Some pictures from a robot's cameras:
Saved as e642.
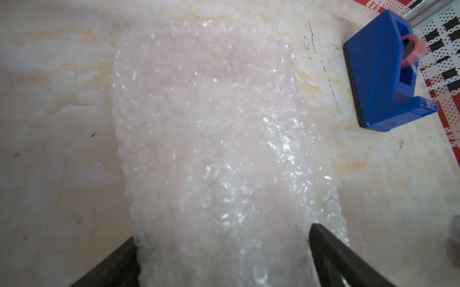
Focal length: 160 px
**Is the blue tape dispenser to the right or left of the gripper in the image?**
Right.

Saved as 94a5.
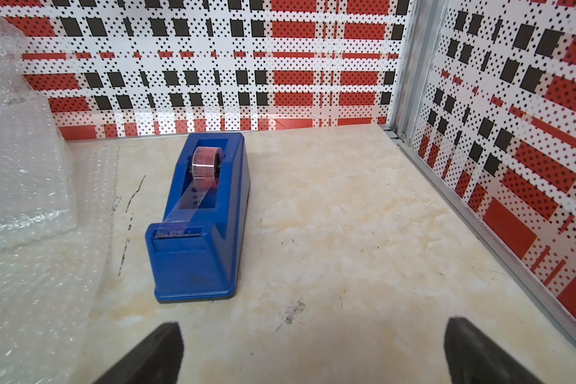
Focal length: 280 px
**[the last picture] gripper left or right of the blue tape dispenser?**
Right.

